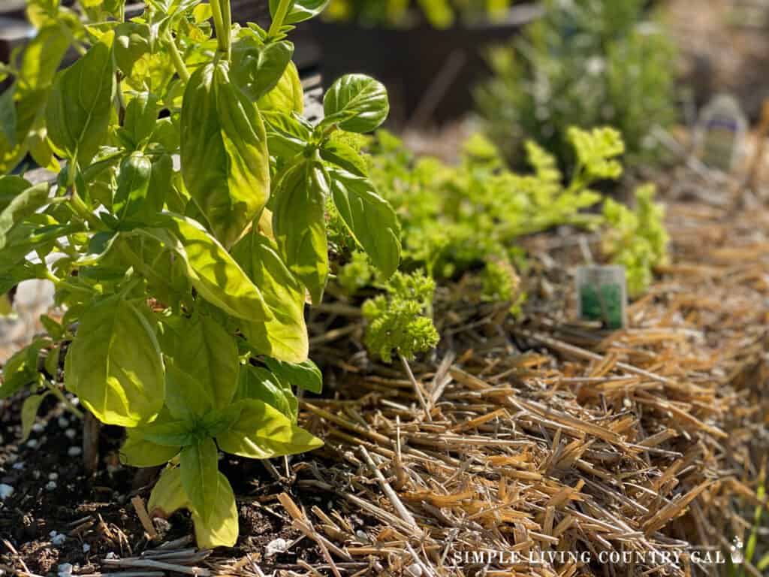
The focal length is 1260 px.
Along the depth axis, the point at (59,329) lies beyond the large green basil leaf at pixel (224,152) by 9.1 cm.
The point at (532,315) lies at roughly 84.9 cm from the camera.
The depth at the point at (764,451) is 85.4 cm.
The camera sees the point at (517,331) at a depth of 83.5 cm.
